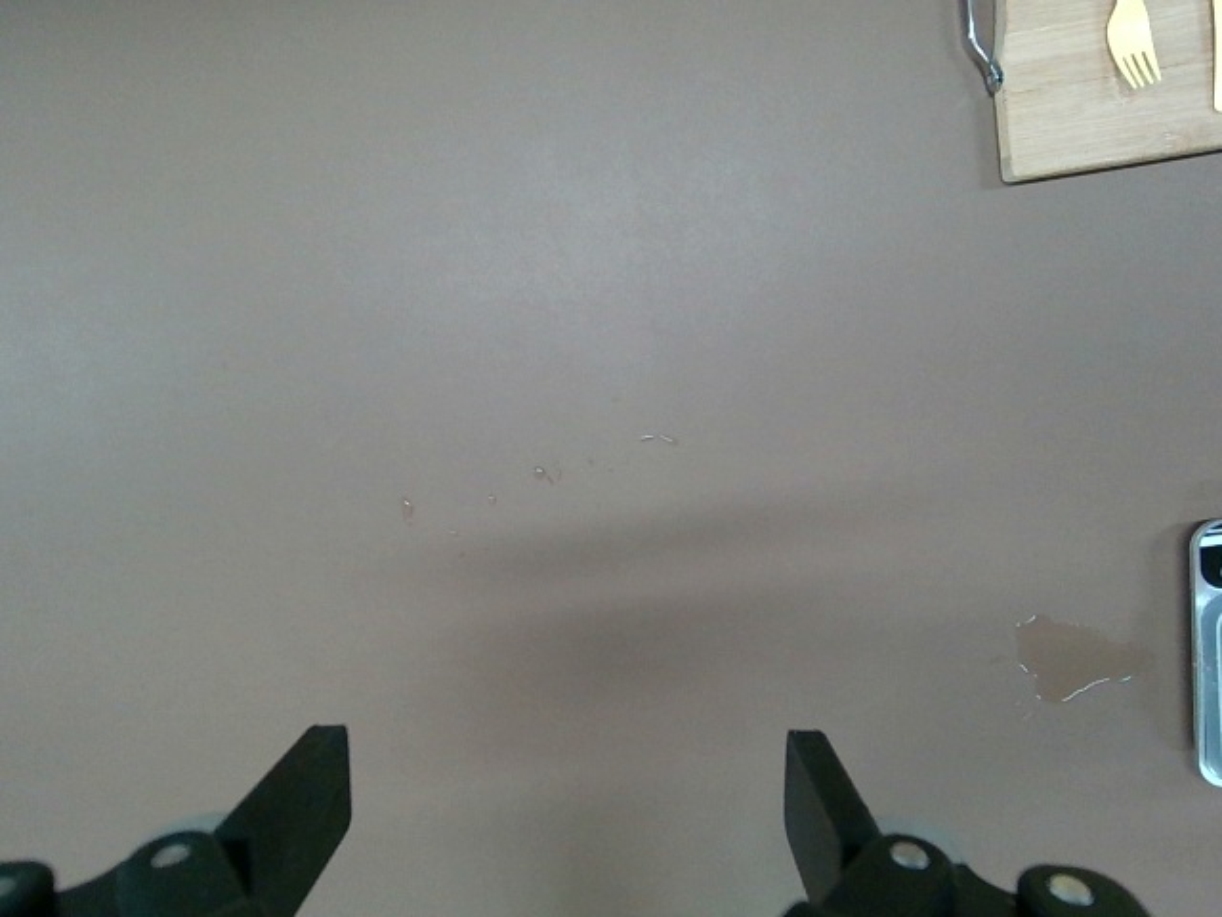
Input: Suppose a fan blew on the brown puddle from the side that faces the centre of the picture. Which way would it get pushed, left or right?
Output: Right.
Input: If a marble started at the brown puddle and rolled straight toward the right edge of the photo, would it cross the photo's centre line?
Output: No.
